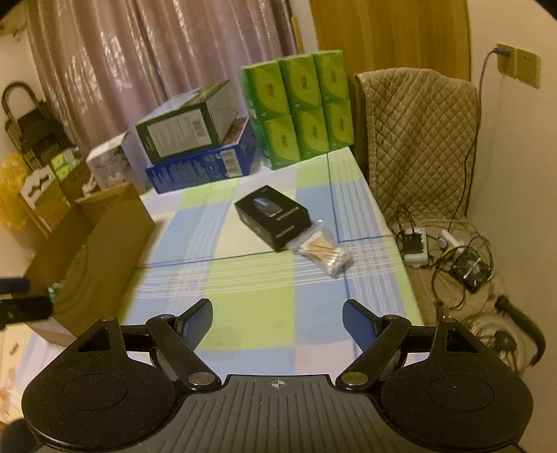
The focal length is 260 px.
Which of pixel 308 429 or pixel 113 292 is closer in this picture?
pixel 308 429

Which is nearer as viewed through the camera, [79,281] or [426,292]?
[79,281]

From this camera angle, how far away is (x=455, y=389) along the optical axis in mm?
44

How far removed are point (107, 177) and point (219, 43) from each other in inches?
44.02

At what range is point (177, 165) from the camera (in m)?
0.624

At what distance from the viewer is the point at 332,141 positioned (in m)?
0.640

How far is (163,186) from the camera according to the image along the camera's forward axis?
66.8 cm

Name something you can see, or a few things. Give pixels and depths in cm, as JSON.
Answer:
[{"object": "open cardboard box", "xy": [101, 251], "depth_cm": 38.8}, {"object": "small black box", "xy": [273, 217], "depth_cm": 43.6}, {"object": "power strip", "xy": [414, 244], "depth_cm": 72.1}]

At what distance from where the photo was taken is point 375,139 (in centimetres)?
67.4

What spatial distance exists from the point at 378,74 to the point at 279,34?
90.2cm

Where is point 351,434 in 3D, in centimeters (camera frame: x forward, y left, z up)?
(3.8, -1.4, -3.7)

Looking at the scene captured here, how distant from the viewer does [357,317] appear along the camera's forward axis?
0.365 ft

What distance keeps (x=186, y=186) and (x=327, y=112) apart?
42.0 centimetres

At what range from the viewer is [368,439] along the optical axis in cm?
3.6

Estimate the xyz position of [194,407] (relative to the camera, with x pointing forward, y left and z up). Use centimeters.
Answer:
(4.5, 1.8, -3.6)

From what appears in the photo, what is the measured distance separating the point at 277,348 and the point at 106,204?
51.4cm

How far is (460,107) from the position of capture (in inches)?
22.59

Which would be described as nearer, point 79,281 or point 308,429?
point 308,429
